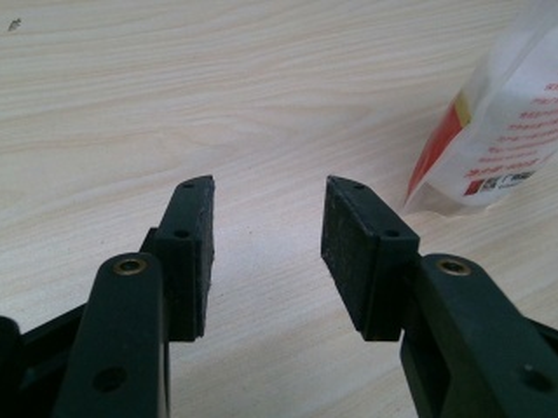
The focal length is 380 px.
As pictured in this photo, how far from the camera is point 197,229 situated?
0.08 metres

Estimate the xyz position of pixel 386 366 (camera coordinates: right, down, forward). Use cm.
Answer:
(4.0, 6.0, 14.8)

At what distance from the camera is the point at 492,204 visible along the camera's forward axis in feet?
0.69

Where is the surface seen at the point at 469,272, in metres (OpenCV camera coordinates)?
(0.037, 0.012, 0.077)

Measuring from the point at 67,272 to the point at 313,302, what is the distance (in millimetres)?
100

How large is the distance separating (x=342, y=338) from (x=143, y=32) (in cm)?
22.4

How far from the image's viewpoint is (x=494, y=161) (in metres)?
0.17

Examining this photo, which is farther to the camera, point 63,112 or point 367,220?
point 63,112

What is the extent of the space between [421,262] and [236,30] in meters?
0.24

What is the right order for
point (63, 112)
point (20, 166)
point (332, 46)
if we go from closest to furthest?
point (20, 166) < point (63, 112) < point (332, 46)

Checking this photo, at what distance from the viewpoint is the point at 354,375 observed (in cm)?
14.3

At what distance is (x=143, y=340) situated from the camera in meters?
0.05

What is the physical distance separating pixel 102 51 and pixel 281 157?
13.4 cm

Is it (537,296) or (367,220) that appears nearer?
(367,220)

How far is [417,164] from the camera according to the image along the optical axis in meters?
0.19

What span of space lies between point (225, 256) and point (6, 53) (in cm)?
18.5

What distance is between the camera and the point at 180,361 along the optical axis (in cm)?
13.3

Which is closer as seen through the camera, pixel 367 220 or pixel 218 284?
pixel 367 220

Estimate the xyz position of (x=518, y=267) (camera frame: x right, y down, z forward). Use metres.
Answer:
(0.113, 0.028, 0.190)

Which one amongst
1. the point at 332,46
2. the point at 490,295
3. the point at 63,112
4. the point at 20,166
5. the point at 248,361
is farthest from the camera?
the point at 332,46

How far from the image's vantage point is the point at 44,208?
157 mm

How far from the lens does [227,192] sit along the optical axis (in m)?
0.18

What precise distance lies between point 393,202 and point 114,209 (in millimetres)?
136
